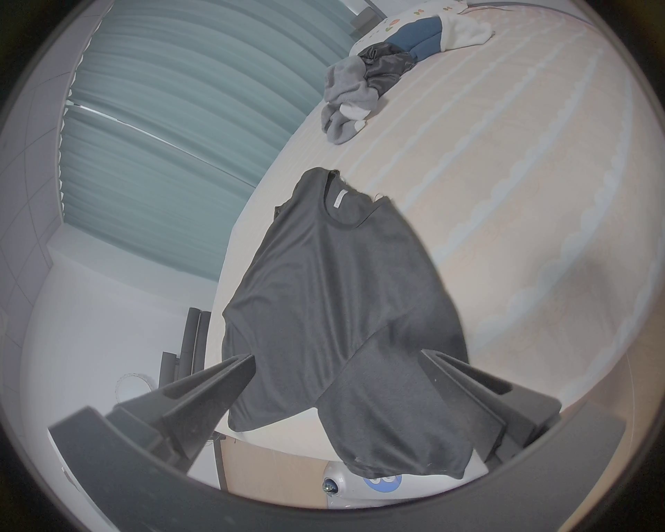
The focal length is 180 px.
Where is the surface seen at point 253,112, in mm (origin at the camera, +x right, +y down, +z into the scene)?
(-618, -1208, 1064)

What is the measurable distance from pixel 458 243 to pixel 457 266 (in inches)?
0.84

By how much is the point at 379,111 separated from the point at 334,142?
0.416 ft

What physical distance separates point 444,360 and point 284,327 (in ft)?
0.86

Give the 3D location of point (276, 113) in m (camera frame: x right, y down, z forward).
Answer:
(-0.438, -1.206, 1.111)

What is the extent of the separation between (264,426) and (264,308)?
0.24 metres

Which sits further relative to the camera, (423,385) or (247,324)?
(247,324)

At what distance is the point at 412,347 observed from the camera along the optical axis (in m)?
0.14

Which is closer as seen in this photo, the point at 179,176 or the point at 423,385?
the point at 423,385

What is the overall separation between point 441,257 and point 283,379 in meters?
0.28

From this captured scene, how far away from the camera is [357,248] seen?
0.734ft

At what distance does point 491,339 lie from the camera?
0.314 ft

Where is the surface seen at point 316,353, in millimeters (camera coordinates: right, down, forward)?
(-21, 113, 217)

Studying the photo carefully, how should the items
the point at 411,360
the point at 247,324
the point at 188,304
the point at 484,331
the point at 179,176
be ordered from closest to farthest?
1. the point at 484,331
2. the point at 411,360
3. the point at 247,324
4. the point at 179,176
5. the point at 188,304

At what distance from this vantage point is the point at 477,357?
9.8 centimetres

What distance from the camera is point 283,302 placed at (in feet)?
1.04

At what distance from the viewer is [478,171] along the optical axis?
13.4 cm

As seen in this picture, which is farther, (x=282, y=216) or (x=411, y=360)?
(x=282, y=216)

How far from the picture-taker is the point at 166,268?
2.04 meters

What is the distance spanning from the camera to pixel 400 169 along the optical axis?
214 mm

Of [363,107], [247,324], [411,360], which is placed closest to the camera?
[411,360]

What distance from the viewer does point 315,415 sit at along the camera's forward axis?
0.18m

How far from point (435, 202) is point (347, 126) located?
330 millimetres
